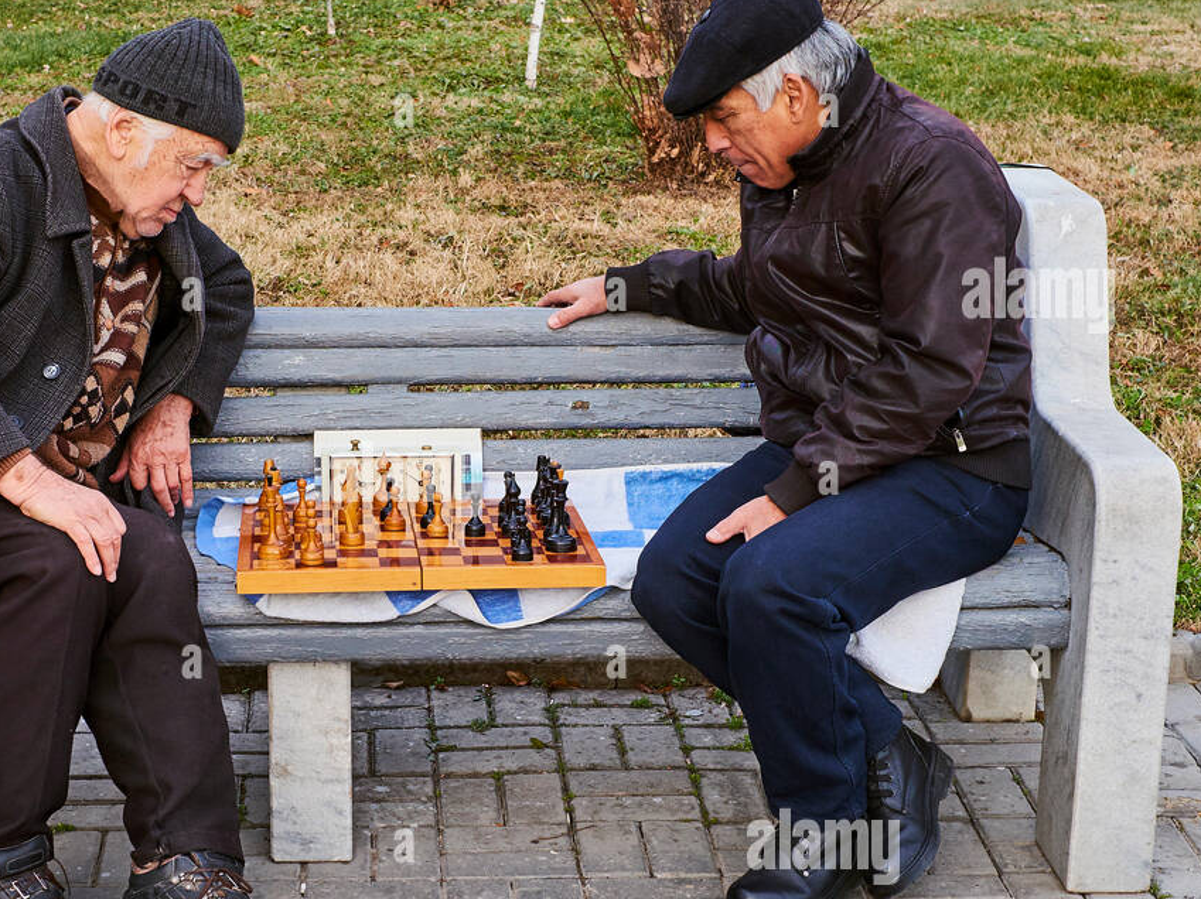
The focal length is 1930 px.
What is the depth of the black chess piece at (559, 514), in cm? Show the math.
Opposite edges: (553, 483), (568, 556)
Actual span ≈ 15.1 cm
Span in the image = sqrt((568 - 553)^2 + (556 - 483)^2) = 75 px
Depth = focal length * actual span / span in the image = 1930 * 15.1 / 75 = 388.6 cm
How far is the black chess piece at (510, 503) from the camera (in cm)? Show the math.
Opposite edges: (513, 472), (501, 537)
Actual span ≈ 13.6 cm
Span in the image = sqrt((513 - 501)^2 + (537 - 472)^2) = 66 px
Depth = focal length * actual span / span in the image = 1930 * 13.6 / 66 = 397.7 cm
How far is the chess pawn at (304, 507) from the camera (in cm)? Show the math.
Opposite edges: (302, 477), (301, 538)
Actual span ≈ 12.2 cm
Span in the image = sqrt((302 - 301)^2 + (538 - 477)^2) = 61 px
Depth = focal length * actual span / span in the image = 1930 * 12.2 / 61 = 386.0 cm
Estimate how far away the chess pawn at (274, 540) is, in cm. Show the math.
Opposite edges: (272, 507), (272, 568)
Actual span ≈ 12.2 cm
Span in the image = 568 - 507 = 61 px
Depth = focal length * actual span / span in the image = 1930 * 12.2 / 61 = 386.0 cm
